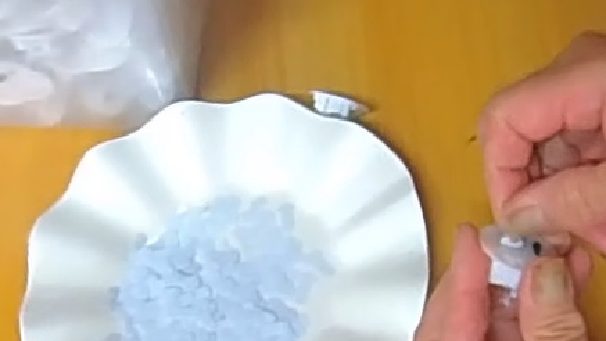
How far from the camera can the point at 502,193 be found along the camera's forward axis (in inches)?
13.18

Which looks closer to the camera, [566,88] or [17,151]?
[566,88]

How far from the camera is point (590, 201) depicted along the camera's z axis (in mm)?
315

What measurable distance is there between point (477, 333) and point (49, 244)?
21.5 centimetres

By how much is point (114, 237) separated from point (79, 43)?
9.6 centimetres

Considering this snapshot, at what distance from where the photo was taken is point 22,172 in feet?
1.634

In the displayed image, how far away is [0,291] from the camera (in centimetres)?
46.9

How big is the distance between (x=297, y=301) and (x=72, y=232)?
0.374 feet

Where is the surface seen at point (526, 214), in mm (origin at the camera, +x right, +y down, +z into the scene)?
(84, 16, 328)

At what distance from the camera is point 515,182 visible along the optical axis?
333mm

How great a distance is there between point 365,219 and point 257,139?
0.075 m

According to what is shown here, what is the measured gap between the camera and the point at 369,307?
1.333 feet

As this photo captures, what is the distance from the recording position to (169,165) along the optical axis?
46.0 centimetres

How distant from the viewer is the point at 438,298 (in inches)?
14.14

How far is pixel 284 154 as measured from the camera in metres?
0.459

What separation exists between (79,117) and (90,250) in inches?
3.14

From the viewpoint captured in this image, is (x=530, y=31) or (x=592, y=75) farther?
(x=530, y=31)

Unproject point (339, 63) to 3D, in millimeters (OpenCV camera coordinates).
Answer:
(23, -67, 558)

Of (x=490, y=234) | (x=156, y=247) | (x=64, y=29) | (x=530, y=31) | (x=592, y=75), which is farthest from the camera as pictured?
(x=530, y=31)

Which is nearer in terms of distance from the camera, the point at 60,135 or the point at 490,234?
the point at 490,234

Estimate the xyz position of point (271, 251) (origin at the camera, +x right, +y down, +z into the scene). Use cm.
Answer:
(-1.6, 4.0, 43.8)

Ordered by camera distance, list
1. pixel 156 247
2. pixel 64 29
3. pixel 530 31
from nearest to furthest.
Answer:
1. pixel 64 29
2. pixel 156 247
3. pixel 530 31

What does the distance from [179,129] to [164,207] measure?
0.042 m
